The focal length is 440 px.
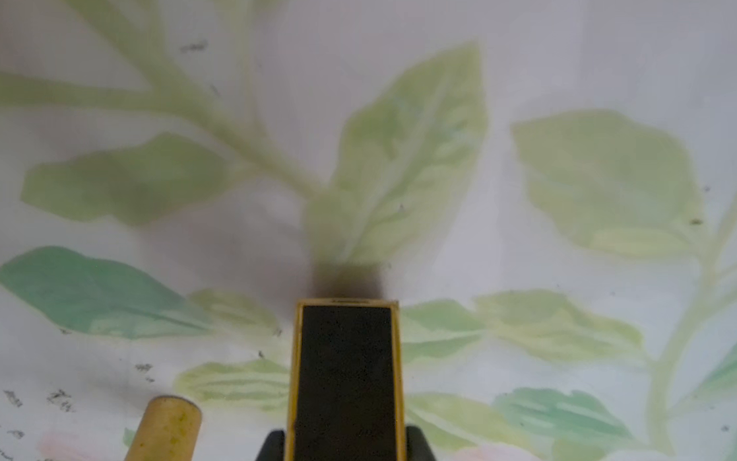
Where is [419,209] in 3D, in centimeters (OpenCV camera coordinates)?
(1.0, -0.5, 9.4)

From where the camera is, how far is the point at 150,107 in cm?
8.0

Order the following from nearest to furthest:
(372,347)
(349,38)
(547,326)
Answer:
(349,38)
(372,347)
(547,326)

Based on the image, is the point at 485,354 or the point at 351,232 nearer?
the point at 351,232

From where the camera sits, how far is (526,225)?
0.096m

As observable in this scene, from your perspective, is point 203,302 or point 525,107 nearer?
point 525,107

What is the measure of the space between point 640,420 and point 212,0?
157 mm

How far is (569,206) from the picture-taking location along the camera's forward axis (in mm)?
93

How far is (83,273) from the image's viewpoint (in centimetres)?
10.7

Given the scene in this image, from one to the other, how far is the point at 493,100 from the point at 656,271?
0.190 feet

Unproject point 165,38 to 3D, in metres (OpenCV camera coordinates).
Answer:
(-0.034, -0.031, 0.072)

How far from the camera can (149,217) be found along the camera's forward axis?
0.096m

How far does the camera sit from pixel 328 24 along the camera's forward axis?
0.071m

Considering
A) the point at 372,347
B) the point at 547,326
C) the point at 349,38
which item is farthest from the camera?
the point at 547,326

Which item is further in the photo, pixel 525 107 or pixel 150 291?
pixel 150 291

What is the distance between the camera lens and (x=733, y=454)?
153 millimetres

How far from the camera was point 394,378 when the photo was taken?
0.297 ft

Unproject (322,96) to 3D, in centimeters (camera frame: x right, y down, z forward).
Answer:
(-0.8, -2.3, 7.8)

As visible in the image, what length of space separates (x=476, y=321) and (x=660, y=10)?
7.3 cm

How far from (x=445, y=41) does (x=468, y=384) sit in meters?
0.093

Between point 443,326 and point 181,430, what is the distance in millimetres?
84

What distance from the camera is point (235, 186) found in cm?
9.1
